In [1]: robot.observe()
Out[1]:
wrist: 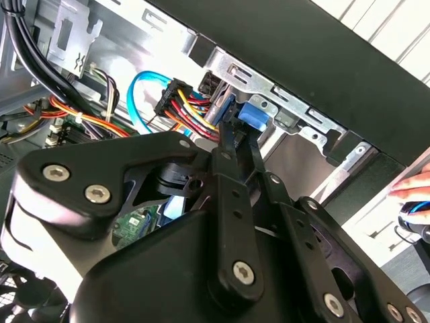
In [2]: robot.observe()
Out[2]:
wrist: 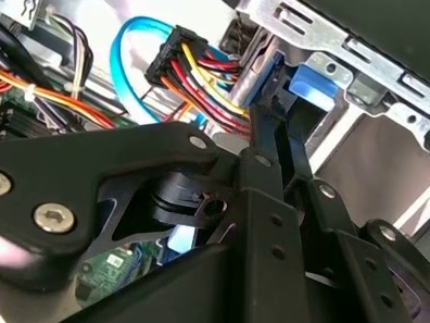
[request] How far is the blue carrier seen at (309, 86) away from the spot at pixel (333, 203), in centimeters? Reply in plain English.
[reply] That's roughly 4.7 cm.
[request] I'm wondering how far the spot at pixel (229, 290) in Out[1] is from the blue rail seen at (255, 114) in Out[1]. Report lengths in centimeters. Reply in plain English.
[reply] roughly 10.7 cm
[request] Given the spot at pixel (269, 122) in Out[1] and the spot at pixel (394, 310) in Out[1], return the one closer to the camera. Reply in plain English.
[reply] That would be the spot at pixel (394, 310) in Out[1].
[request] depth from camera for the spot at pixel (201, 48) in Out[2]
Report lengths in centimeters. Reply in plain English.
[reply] Somewhere near 16.7 cm.
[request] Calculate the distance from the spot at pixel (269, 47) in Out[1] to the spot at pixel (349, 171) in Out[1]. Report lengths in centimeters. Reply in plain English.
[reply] They're about 8.4 cm apart.
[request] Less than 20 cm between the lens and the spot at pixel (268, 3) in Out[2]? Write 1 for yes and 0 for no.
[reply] 1
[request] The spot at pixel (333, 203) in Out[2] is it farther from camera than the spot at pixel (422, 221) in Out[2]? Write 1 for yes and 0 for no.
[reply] 0
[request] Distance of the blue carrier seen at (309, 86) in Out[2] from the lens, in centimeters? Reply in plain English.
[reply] 14.8 cm or so.
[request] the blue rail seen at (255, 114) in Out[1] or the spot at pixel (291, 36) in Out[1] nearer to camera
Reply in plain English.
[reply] Closer: the spot at pixel (291, 36) in Out[1]
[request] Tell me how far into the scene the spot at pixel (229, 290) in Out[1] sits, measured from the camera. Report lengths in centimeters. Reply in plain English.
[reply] Roughly 6.1 cm from the viewpoint.
